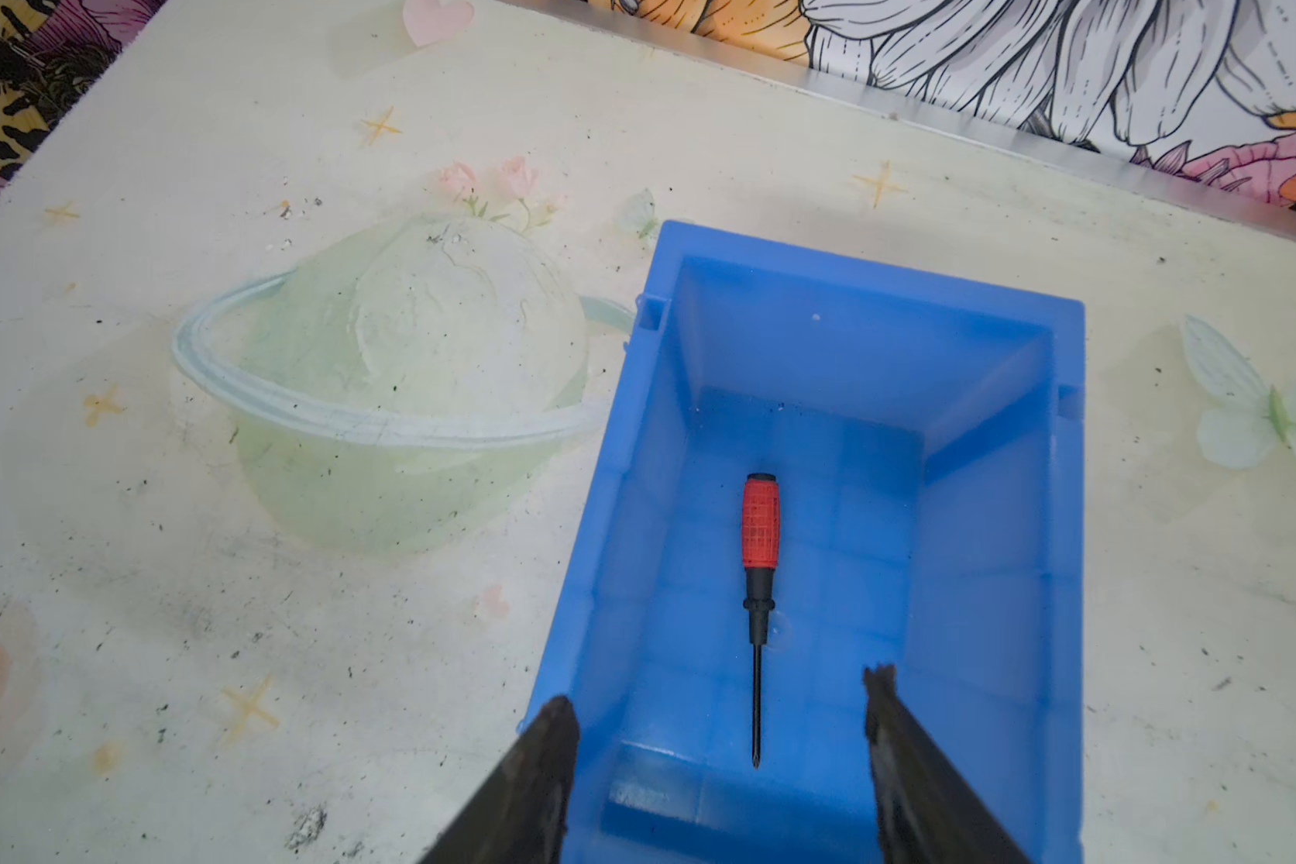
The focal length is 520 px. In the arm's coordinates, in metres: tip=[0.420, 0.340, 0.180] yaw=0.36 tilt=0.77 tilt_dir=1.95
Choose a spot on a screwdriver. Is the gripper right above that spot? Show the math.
Screwdriver: at (759, 500)
Where the gripper would land: (723, 643)
Error right in the picture ≈ 0.018 m
Error up in the picture ≈ 0.063 m
Picture right, in the arm's axes = (cos(yaw), sin(yaw)) = (cos(0.36), sin(0.36)) = (0.936, 0.352)
Picture up, in the arm's axes = (-sin(yaw), cos(yaw)) = (-0.352, 0.936)
Move = error right * picture right + error up * picture up = 0.018 * (0.936, 0.352) + 0.063 * (-0.352, 0.936) = (-0.005, 0.065) m
Target = tip + move = (0.420, 0.340) + (-0.005, 0.065) = (0.415, 0.405) m
Distance to move = sqrt((-0.005)^2 + 0.065^2) = 0.065 m
Lined up (within 0.02 m)? 0.065 >= 0.02, so no
